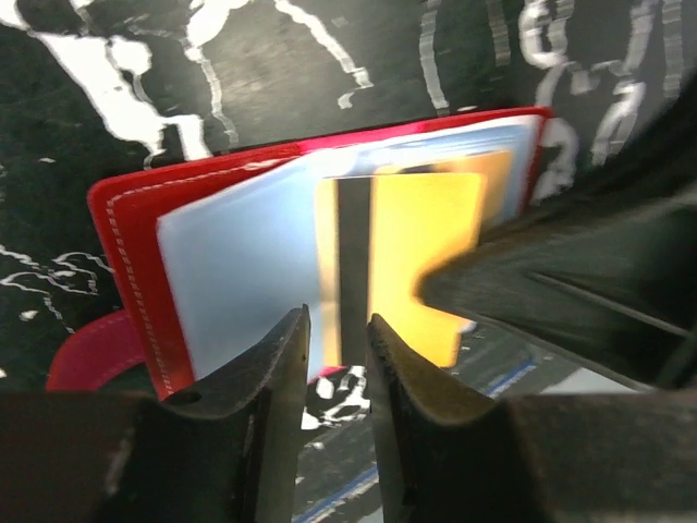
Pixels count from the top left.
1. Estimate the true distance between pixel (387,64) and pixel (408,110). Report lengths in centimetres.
1.7 centimetres
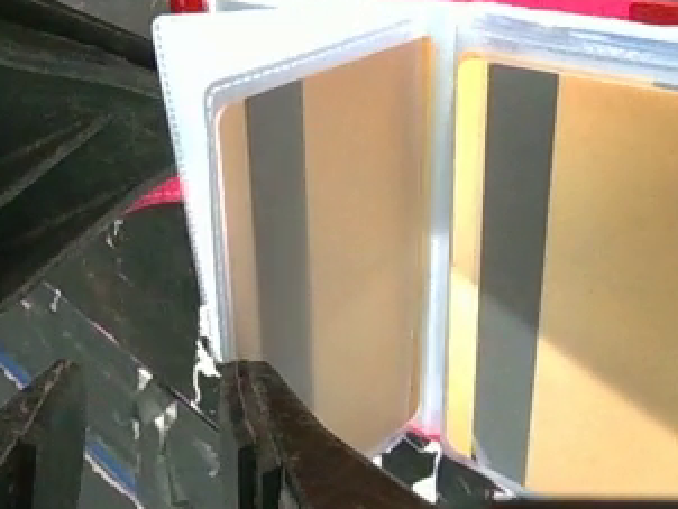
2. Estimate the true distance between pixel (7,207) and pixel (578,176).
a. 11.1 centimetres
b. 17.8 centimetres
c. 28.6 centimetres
a
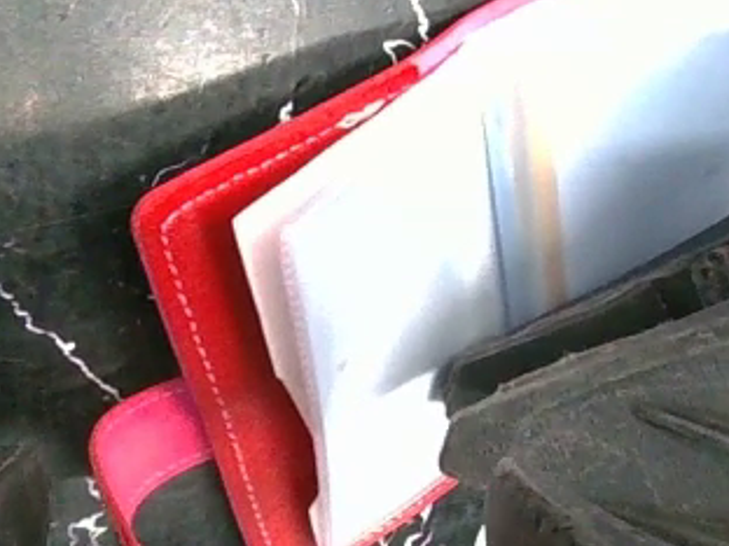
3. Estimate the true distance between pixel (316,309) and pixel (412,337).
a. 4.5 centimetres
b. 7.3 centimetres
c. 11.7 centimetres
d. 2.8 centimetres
d
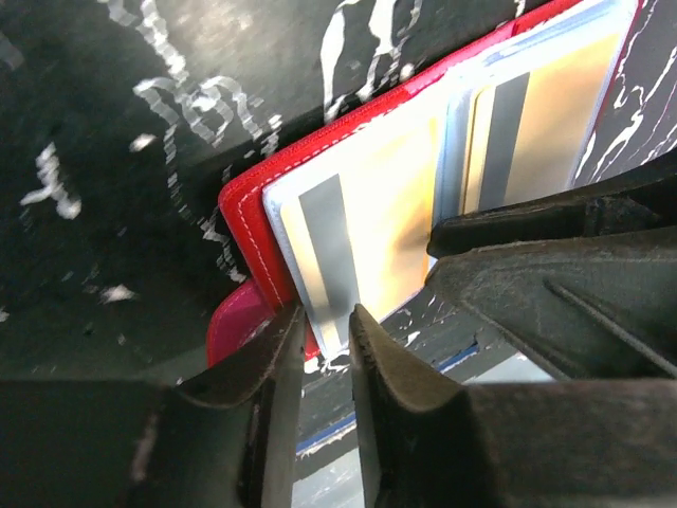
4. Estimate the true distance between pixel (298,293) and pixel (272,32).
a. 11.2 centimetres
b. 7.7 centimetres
b
